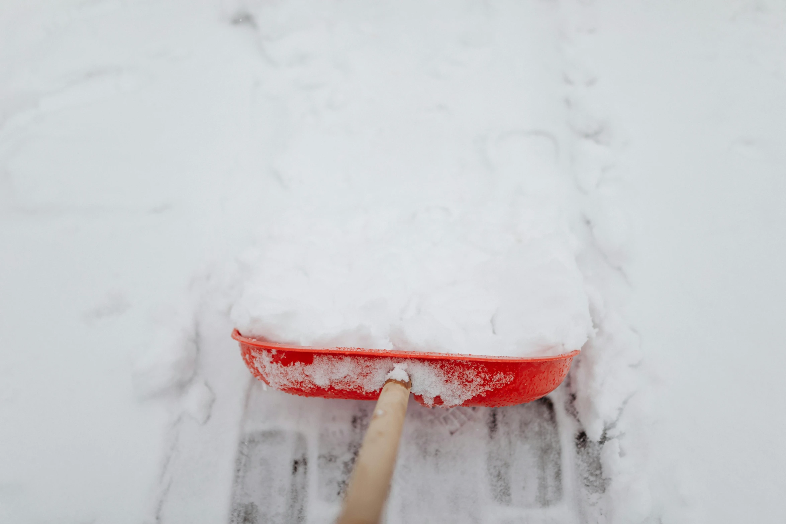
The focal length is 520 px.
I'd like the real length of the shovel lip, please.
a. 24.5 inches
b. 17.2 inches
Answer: b
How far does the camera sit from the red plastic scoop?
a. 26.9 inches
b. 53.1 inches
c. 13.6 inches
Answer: a
